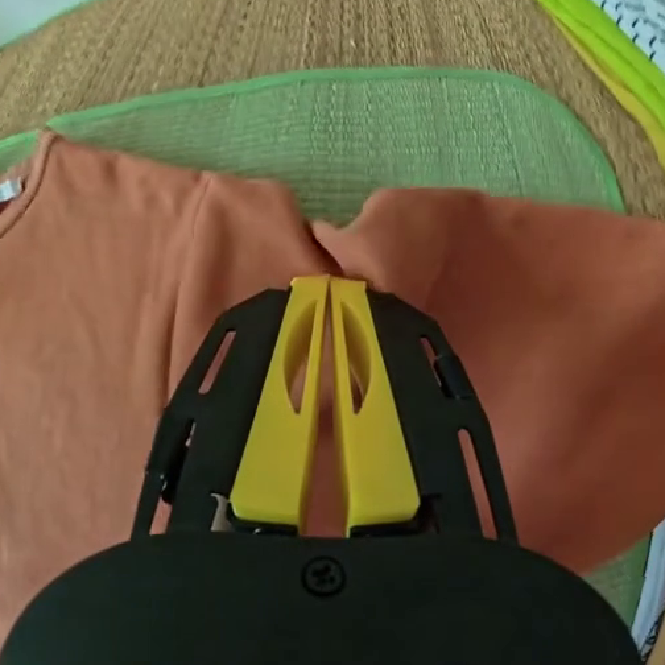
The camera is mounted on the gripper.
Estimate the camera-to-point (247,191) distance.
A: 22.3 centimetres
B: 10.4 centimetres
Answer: A: 22.3 centimetres
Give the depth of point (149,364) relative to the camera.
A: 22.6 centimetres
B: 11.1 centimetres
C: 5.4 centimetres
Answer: A: 22.6 centimetres
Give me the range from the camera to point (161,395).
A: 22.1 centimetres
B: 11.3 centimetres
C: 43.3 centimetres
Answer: A: 22.1 centimetres
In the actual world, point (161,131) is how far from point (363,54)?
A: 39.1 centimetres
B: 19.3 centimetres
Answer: B: 19.3 centimetres
